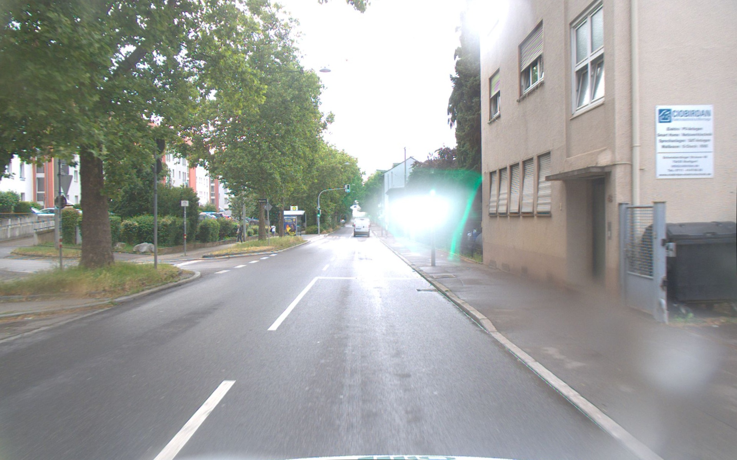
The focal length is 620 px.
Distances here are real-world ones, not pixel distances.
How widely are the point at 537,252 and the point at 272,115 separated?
25722 mm

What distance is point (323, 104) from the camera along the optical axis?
142ft

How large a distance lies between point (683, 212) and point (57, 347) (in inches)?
391

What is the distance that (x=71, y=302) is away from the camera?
12.0 meters

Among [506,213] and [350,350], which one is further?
[506,213]

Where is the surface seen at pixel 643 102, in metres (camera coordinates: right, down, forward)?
(4.66, -2.05, 10.71)

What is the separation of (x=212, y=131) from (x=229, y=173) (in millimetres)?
6575

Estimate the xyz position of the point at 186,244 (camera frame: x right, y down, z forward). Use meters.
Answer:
(-12.55, 1.18, 41.45)

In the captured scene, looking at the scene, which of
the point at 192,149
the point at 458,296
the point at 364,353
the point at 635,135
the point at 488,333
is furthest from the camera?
the point at 192,149

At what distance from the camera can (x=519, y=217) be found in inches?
691

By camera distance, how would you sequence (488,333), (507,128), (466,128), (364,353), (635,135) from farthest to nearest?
(466,128) → (507,128) → (635,135) → (488,333) → (364,353)

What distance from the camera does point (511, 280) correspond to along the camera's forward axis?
1602 centimetres

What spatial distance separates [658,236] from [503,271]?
359 inches

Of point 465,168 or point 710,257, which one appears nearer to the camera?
point 710,257

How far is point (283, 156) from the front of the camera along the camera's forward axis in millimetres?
38499

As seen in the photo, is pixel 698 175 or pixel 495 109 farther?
pixel 495 109

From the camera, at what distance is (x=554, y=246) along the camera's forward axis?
14446mm

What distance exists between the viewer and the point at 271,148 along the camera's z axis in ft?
124

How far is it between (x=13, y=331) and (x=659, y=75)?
36.3ft

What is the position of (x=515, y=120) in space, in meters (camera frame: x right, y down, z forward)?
(4.05, -2.90, 17.82)

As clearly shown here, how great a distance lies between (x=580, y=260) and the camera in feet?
43.7

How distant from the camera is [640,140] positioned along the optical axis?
10.6m

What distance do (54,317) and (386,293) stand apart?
6887mm
